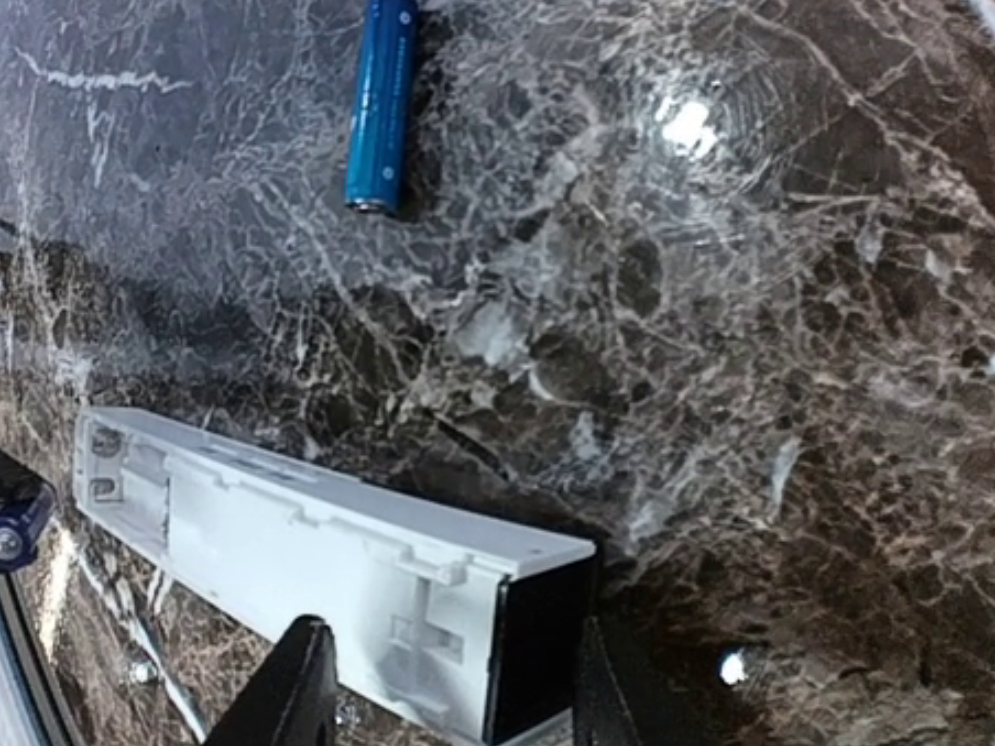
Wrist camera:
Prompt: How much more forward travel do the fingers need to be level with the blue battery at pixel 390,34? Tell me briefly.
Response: Approximately 82 millimetres.

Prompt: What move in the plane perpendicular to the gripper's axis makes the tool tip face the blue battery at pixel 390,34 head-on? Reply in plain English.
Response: 13 millimetres left and 68 millimetres up in the end effector's frame.

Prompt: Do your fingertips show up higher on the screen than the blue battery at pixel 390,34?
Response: No.

